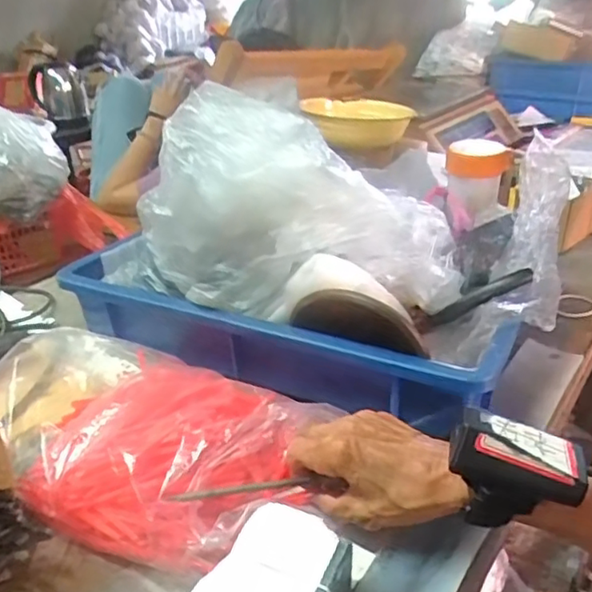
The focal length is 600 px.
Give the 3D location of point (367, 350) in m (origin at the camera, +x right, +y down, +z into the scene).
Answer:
(0.053, 0.041, 0.451)

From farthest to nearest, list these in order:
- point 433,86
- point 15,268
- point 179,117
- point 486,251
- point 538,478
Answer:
point 433,86 > point 15,268 > point 486,251 > point 179,117 > point 538,478

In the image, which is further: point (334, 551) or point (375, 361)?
point (375, 361)

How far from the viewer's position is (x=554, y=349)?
0.577 m

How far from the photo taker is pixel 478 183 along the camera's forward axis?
74.6 centimetres

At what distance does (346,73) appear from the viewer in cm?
123.0

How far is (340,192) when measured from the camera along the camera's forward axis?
429 millimetres

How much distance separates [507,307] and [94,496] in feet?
1.086

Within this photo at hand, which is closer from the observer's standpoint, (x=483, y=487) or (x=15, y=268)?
(x=483, y=487)

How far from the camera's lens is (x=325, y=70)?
4.003 feet

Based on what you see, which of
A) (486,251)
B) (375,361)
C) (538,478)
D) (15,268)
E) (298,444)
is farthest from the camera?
(15,268)

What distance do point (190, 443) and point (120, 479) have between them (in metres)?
0.048

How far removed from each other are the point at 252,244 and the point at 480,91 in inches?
39.29

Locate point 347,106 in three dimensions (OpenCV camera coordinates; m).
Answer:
(0.088, -0.321, 1.026)

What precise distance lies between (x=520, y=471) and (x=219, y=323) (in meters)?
0.272

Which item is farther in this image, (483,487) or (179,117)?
(179,117)

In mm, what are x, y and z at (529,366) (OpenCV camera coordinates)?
(210, 64, 544)

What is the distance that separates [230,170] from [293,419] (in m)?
0.194

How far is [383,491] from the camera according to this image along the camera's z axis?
35.7cm

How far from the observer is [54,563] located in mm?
390

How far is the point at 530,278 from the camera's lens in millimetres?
515

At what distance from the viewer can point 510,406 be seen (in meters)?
0.502

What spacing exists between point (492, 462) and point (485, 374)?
0.382ft
